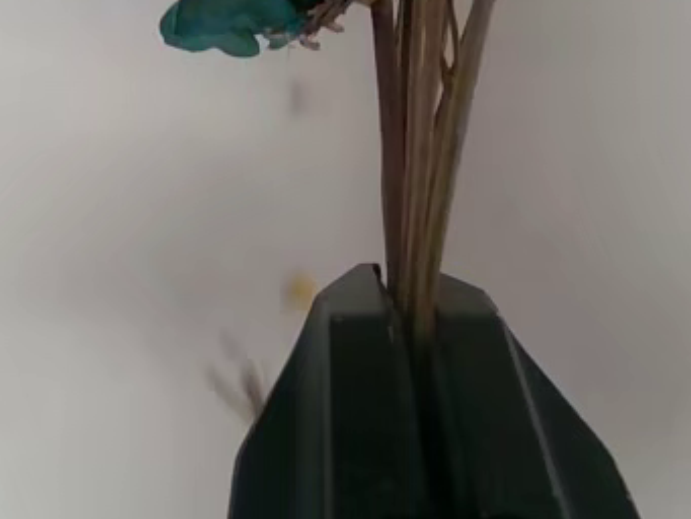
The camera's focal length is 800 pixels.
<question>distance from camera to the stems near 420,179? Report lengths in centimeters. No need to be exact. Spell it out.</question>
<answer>Nine centimetres</answer>
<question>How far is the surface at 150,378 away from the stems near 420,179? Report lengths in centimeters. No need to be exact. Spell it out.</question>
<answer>Seven centimetres</answer>
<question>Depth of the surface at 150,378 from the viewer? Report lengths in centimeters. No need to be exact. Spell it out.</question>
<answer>Fourteen centimetres</answer>
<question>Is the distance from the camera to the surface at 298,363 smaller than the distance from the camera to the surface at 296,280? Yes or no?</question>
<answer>Yes</answer>
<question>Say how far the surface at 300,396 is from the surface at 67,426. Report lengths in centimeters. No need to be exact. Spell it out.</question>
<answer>Seven centimetres</answer>
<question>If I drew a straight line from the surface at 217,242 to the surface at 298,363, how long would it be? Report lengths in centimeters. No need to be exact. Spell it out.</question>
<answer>Seven centimetres</answer>
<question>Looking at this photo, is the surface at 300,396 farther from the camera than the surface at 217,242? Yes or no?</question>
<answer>No</answer>
